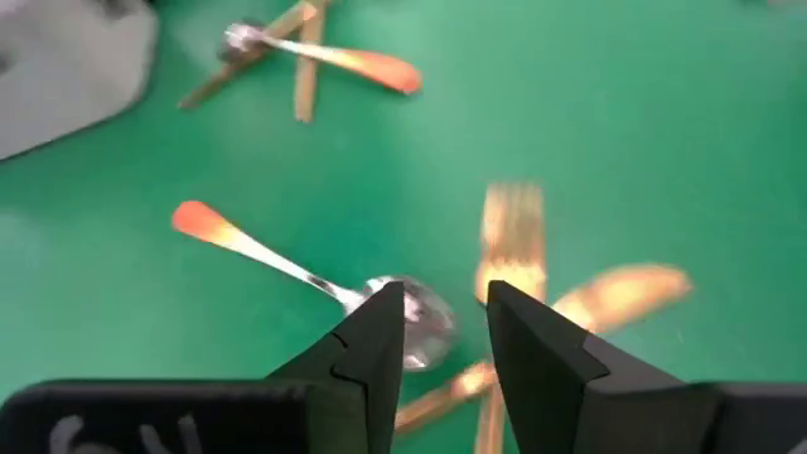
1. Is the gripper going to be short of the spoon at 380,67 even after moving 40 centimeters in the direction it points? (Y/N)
N.
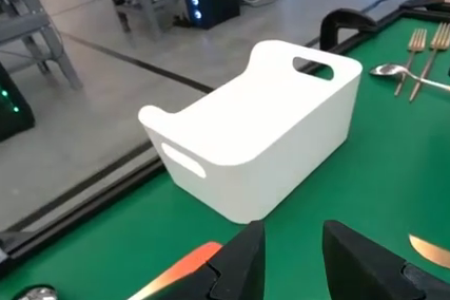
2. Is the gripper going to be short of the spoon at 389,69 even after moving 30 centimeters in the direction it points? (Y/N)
Y.
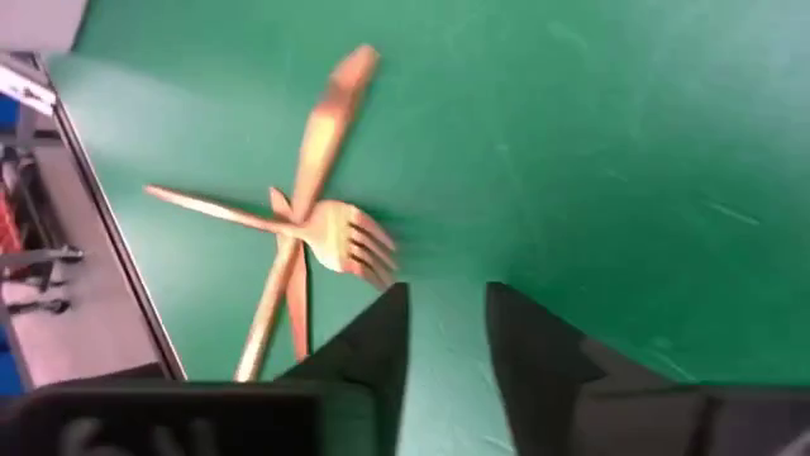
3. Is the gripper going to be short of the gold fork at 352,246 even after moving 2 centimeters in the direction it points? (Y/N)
Y.
